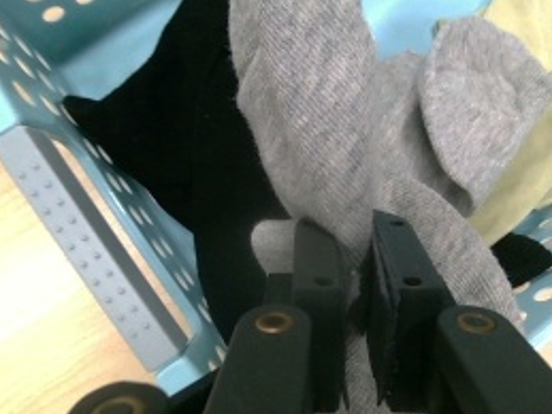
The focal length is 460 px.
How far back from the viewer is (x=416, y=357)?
77 millimetres

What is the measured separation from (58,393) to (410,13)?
9.60 inches

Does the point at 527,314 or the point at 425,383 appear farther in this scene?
the point at 527,314

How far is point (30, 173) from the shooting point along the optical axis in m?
0.132

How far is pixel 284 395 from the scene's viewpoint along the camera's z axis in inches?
2.22

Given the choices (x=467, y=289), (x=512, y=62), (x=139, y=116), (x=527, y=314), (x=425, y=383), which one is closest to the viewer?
(x=425, y=383)

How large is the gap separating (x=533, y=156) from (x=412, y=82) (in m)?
0.073

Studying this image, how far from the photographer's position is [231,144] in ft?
0.664

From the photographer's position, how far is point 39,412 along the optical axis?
205 mm

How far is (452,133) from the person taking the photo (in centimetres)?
18.9

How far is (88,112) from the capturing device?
0.171 metres

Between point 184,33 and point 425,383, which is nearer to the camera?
point 425,383

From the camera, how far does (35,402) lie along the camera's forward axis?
20.5 cm

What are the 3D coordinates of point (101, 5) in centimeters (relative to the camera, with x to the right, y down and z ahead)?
(-7.4, -8.6, 20.3)

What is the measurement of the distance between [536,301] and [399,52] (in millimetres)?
129

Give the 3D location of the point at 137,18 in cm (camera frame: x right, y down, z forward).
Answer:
(-6.3, -8.6, 21.7)

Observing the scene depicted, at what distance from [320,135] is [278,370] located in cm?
4.9
